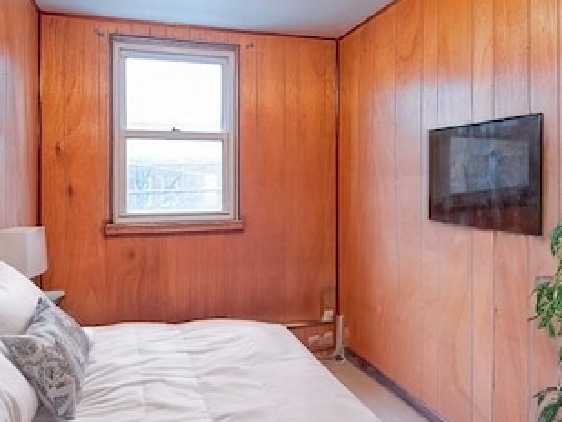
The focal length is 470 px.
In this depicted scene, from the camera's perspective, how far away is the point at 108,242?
3.48 metres

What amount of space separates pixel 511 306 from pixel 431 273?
0.63 metres

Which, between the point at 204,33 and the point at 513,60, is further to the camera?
the point at 204,33

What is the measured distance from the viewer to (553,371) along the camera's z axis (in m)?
2.17

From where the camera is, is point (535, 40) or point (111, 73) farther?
point (111, 73)

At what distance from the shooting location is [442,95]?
2.81 meters

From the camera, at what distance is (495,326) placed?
2.49 m

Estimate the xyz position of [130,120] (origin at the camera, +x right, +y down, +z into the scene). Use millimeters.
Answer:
(-1196, -712, 3529)

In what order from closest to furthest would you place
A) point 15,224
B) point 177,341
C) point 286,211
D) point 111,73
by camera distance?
point 177,341 < point 15,224 < point 111,73 < point 286,211

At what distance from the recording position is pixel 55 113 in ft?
10.8

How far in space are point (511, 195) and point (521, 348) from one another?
2.28ft

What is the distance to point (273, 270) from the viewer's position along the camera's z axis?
13.1ft

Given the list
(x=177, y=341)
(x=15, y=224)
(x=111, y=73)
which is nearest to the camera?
(x=177, y=341)

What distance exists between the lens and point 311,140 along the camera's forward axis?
4.05m

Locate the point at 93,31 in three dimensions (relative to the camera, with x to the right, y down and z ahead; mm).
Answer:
(-1427, -1360, 3329)

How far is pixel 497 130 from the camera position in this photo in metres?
2.40

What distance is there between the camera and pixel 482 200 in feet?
8.26

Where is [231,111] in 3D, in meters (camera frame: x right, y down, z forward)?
(-0.42, -0.82, 3.79)

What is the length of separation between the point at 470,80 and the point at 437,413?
1884 mm

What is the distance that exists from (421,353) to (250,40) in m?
2.61

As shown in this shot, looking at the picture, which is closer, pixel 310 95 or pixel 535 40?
pixel 535 40

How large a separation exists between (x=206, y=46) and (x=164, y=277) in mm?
1862

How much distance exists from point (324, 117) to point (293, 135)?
1.06 ft
